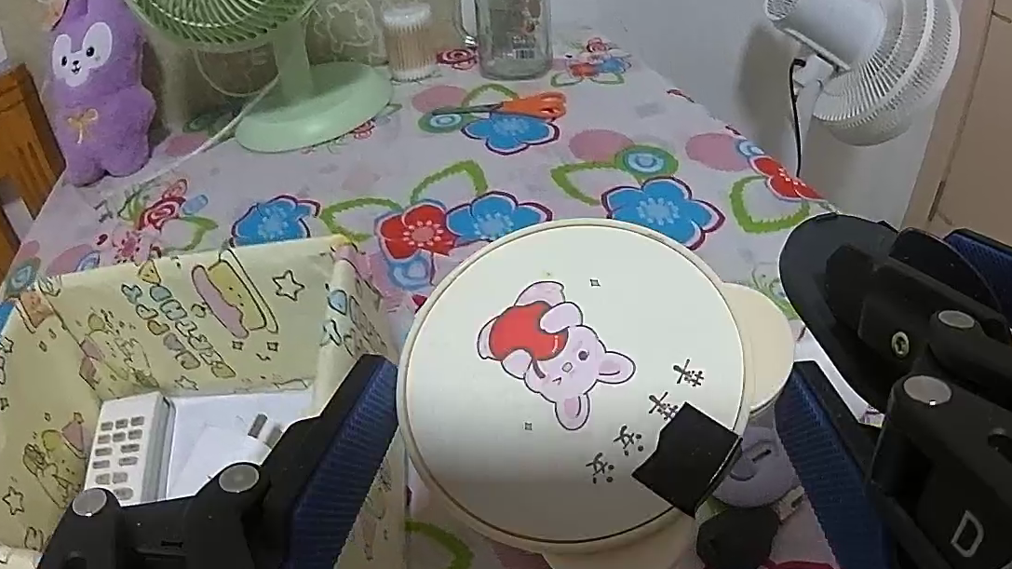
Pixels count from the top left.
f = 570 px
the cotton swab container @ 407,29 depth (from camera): 568 mm
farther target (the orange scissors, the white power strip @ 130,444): The orange scissors
